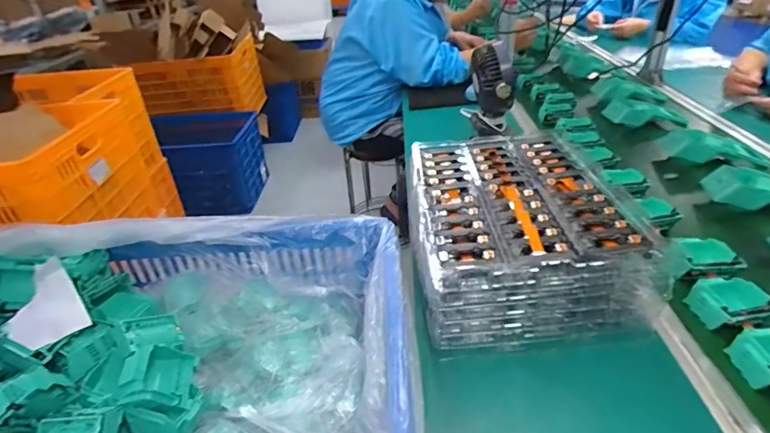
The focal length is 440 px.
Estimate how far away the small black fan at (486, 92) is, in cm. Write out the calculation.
Edge pixels: (500, 40), (482, 136)
Actual span ≈ 22.0 cm
Span in pixels = √((500 − 482)² + (136 − 40)²) = 98 px
Distance from the camera = focal length × actual span / span in pixels = 440 × 22.0 / 98 = 98.8 cm
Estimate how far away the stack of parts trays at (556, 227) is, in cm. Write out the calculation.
Edge pixels: (411, 239), (667, 239)
Actual span ≈ 38.6 cm
Span in pixels = 667 − 411 = 256 px
Distance from the camera = focal length × actual span / span in pixels = 440 × 38.6 / 256 = 66.3 cm
